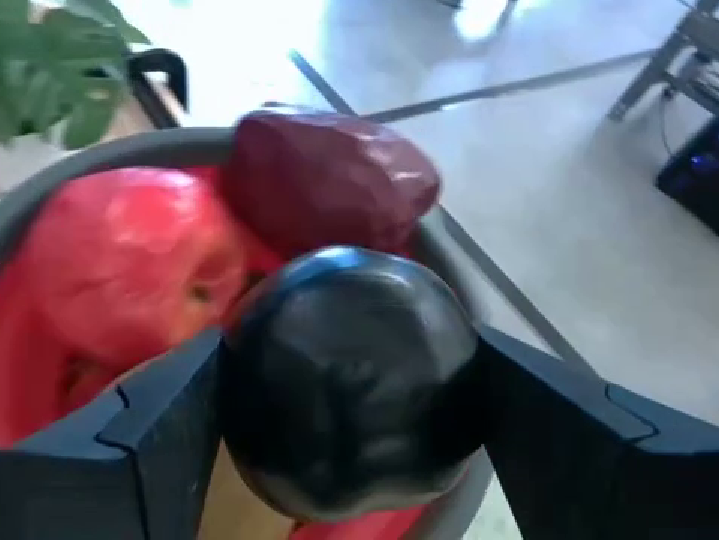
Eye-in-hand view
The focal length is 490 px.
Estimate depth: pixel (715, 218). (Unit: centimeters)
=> 227.6 cm.
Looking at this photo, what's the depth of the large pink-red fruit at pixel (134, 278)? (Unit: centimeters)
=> Looks like 14.9 cm.
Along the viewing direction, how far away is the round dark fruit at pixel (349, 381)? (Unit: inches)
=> 3.3 in, roughly.
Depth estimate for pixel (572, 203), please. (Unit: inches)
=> Depth: 85.7 in.
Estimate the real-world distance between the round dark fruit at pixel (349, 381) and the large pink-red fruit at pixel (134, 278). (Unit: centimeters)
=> ~9.7 cm
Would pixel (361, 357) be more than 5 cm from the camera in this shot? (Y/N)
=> Y.
